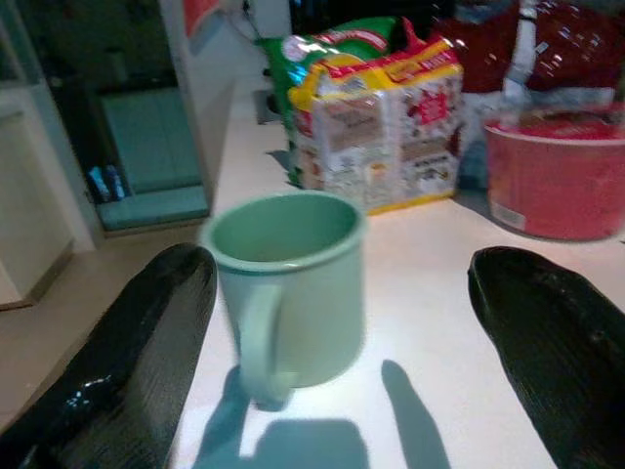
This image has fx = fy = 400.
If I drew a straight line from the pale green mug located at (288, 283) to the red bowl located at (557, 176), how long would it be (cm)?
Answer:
About 21.1 cm
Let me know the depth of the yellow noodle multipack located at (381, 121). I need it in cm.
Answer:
About 32.0 cm
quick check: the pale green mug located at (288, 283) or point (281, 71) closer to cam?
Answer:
The pale green mug located at (288, 283)
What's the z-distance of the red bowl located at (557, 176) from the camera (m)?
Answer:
About 0.268 m
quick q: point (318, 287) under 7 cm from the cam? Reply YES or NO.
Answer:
NO
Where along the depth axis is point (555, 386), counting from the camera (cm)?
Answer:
About 7.1 cm
